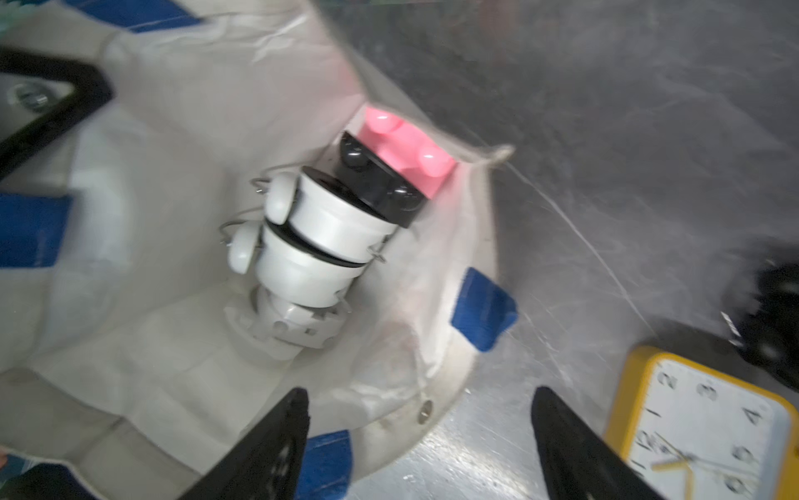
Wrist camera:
Measured from the fingertips, the alarm clock seen at column 708, row 428 is 269 mm away.
